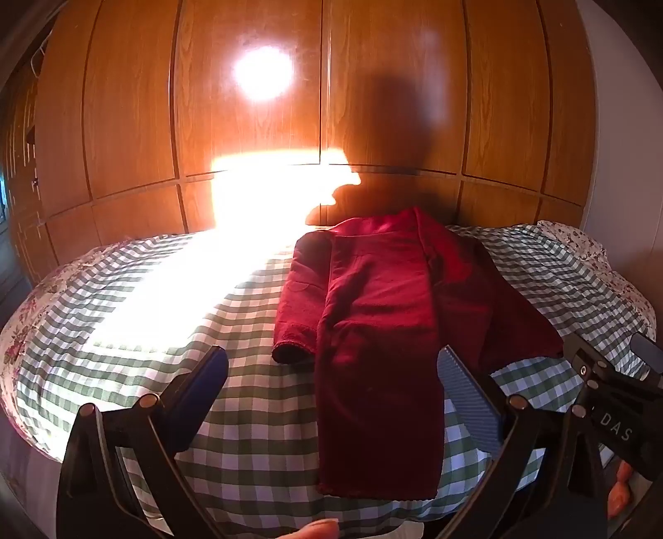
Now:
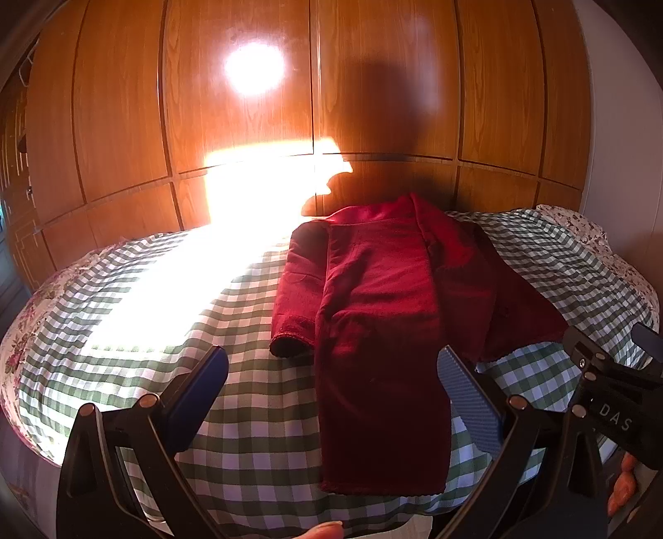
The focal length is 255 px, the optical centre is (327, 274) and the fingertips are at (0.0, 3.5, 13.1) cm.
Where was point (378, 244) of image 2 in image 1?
[380, 257]
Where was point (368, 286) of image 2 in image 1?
[369, 298]
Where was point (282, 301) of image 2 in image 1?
[285, 309]
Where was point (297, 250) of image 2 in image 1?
[301, 259]
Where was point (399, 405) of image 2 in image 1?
[395, 413]
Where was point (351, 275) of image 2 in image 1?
[352, 286]
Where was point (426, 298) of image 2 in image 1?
[425, 311]
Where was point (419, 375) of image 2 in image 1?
[416, 386]
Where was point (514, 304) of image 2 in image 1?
[510, 320]
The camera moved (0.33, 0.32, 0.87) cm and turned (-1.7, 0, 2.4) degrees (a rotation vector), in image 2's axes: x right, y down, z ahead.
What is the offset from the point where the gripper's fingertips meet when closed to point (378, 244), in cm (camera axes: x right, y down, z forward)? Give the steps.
Match in image 1: (380, 257)
Lens distortion: small
Without the rotation = (380, 257) rotated by (1.7, 0, -2.4) degrees = (379, 247)
Shift in y = 247 - 244 = 3 px, too small to triangulate
Estimated depth ≈ 36.2 cm
Right of the camera ≈ 7.5 cm
Down from the camera ≈ -4.4 cm
Offset = (right, down, depth) - fingertips = (7.5, -4.4, 36.2) - (0.0, 3.5, 13.1) = (7.5, -7.9, 23.1) cm
Between the fingers? no
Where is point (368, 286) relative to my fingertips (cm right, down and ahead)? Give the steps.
Match in image 1: (369, 298)
Lens distortion: small
Without the rotation = (369, 298) rotated by (1.7, 0, -2.4) degrees = (370, 289)
Shift in y = 289 - 286 = 3 px, too small to triangulate
Estimated depth ≈ 27.4 cm
Right of the camera = (x - centre x) × depth / focal length = (368 - 327) × 27.4 / 255 = 4.4 cm
Down from the camera = (y - centre y) × depth / focal length = (286 - 274) × 27.4 / 255 = 1.3 cm
Offset = (right, down, depth) - fingertips = (4.4, 1.3, 27.4) - (0.0, 3.5, 13.1) = (4.4, -2.2, 14.3) cm
Between the fingers? no
